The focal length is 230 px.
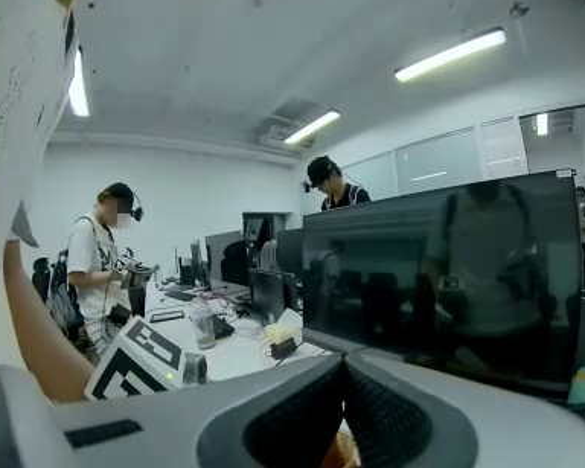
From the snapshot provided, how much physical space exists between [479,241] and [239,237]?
0.96 meters

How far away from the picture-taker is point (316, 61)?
8.420 feet

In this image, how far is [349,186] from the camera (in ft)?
4.84

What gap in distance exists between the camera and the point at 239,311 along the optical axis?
1.28m

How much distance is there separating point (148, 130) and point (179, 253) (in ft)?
6.65

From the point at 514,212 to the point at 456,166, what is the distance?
2646 mm

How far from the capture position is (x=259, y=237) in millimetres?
4795

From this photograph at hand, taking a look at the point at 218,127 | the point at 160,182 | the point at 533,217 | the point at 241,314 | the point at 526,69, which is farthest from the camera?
the point at 218,127

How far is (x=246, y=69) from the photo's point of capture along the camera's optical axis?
9.395 feet

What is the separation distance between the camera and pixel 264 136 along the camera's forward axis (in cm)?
421.2

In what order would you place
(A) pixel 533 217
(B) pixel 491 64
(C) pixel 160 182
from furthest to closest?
1. (C) pixel 160 182
2. (B) pixel 491 64
3. (A) pixel 533 217

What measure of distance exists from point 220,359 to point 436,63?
112.18 inches

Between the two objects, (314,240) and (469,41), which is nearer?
(314,240)

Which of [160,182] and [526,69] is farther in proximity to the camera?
[160,182]

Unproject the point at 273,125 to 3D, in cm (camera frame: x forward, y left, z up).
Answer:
(402.7, 39.8, 195.1)

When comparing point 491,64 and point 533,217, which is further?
point 491,64

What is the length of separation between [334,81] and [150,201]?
3.40 meters

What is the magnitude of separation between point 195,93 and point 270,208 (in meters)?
2.43

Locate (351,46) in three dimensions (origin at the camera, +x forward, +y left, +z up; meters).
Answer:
(2.221, -0.577, 2.227)

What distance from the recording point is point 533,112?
1.41 metres

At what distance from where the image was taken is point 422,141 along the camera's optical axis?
254.1 centimetres

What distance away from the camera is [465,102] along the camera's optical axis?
6.647ft

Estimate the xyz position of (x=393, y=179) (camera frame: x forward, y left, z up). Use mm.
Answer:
(2939, -1387, 784)
